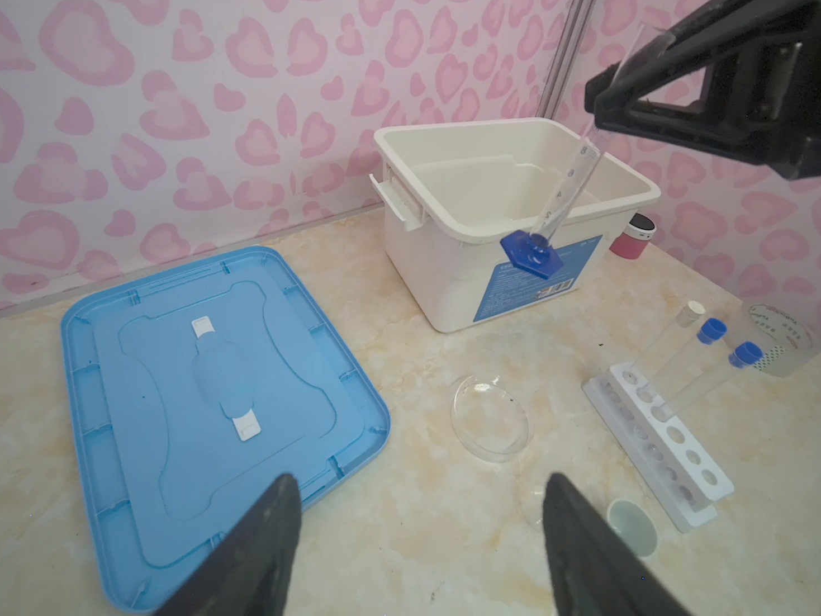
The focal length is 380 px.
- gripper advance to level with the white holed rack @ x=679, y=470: 179 millimetres
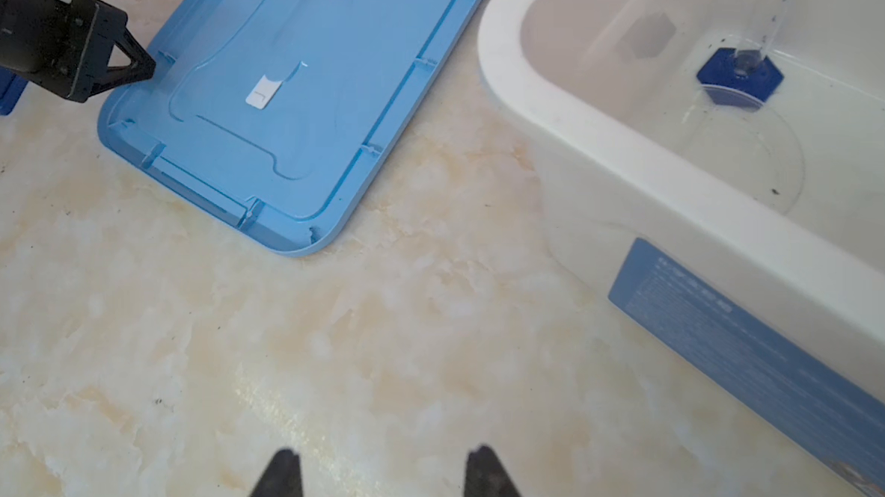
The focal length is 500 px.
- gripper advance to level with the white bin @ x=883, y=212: 165 millimetres
